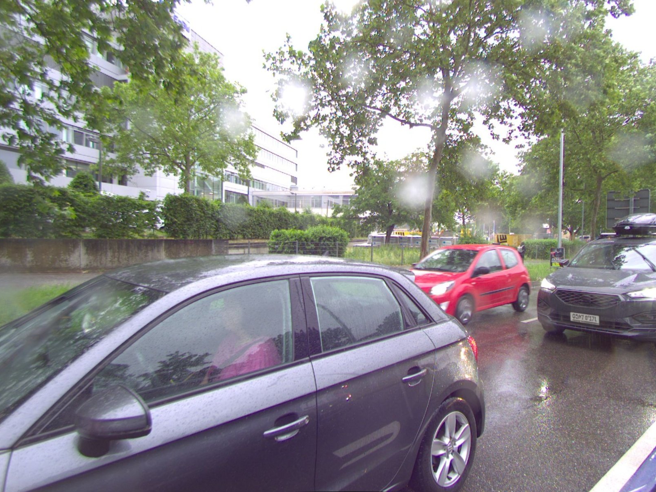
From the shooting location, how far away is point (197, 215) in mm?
18557

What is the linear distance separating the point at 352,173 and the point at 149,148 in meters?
19.7

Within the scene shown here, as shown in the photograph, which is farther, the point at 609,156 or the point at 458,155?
the point at 609,156

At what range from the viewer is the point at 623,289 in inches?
216

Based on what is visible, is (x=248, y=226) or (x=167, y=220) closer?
(x=167, y=220)

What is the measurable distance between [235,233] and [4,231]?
10.2m

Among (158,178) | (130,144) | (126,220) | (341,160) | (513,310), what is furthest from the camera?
(158,178)

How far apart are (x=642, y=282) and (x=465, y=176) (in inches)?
400

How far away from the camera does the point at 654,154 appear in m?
21.0

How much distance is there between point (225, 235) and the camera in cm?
2180

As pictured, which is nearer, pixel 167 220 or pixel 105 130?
pixel 105 130

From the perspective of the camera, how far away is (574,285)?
19.3 feet

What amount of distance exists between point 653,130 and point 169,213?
22674 millimetres

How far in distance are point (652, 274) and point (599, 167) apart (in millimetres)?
21454

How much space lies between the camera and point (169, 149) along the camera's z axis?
102 feet

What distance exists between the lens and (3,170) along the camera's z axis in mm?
15099

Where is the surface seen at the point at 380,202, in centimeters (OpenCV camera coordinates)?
(429, -341, 3276)

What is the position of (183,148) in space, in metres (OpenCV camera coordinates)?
(-9.39, -6.12, 26.99)

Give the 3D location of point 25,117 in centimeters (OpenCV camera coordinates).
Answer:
(-549, -225, 766)

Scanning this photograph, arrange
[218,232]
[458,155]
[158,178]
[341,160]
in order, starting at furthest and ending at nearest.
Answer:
1. [158,178]
2. [218,232]
3. [458,155]
4. [341,160]

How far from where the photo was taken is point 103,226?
1621 cm

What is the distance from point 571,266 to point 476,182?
11.2 meters

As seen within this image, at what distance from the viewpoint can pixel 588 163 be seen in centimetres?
2453
